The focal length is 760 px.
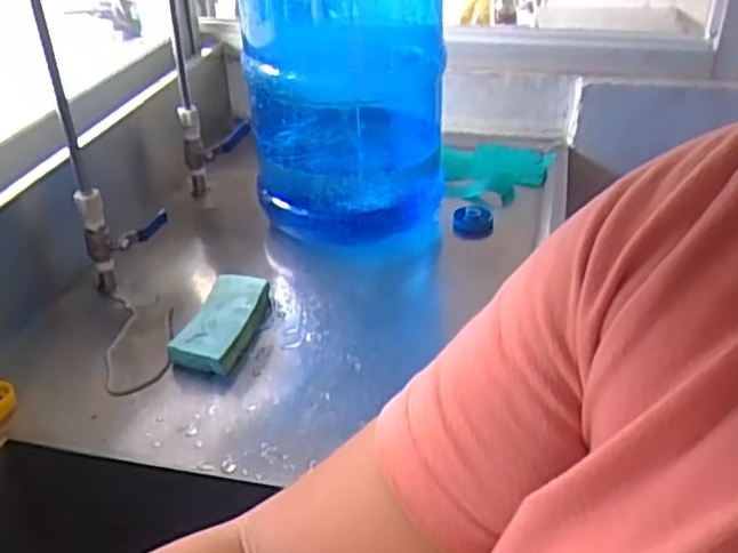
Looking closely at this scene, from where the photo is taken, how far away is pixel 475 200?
1.090 m

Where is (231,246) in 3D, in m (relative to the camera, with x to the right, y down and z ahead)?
(-0.204, -0.045, 1.120)

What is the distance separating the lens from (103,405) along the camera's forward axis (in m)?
0.770

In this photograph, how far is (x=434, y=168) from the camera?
1015 millimetres

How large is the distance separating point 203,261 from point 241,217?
85 millimetres

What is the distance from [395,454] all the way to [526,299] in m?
0.078

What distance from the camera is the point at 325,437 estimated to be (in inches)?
28.21

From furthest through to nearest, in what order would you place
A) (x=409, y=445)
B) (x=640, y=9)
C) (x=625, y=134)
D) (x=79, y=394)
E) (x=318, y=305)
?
(x=640, y=9)
(x=625, y=134)
(x=318, y=305)
(x=79, y=394)
(x=409, y=445)

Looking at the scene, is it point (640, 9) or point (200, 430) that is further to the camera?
point (640, 9)

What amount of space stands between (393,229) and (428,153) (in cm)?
11.0

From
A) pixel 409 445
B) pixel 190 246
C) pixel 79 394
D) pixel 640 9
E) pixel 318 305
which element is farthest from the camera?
pixel 640 9

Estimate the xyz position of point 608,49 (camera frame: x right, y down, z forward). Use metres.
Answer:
(0.375, -0.356, 1.187)

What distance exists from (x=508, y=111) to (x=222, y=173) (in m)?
0.484

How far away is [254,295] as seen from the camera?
0.870 m

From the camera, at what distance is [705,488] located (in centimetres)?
20.2

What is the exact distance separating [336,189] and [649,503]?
2.670ft

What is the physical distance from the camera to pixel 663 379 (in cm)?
21.8

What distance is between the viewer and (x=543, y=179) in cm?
117.3

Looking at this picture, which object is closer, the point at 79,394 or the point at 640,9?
the point at 79,394

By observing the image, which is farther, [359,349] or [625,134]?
[625,134]

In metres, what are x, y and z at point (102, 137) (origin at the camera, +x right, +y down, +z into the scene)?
(-0.351, -0.183, 0.995)

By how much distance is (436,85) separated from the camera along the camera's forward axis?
949 millimetres

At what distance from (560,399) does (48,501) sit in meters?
0.649
